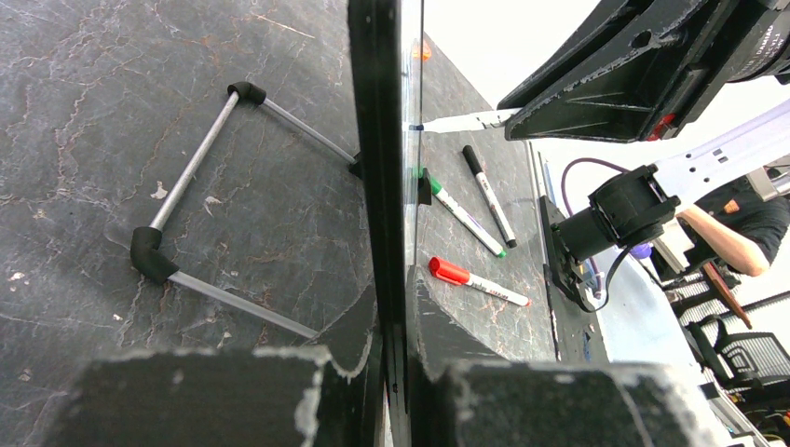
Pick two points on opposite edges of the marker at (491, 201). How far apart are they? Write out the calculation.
True size ~ 14.1 cm
Opposite edges: (465, 146), (514, 247)
Apparent size = sqrt((514 - 465)**2 + (247 - 146)**2) = 112 px
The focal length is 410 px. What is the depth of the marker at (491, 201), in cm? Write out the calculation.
Depth = focal length * true size / apparent size = 410 * 14.1 / 112 = 51.6 cm
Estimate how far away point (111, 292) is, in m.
0.155
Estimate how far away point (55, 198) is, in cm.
15.8
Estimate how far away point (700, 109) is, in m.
0.221
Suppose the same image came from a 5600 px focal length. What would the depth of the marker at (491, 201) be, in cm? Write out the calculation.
Depth = focal length * true size / apparent size = 5600 * 14.1 / 112 = 705.0 cm
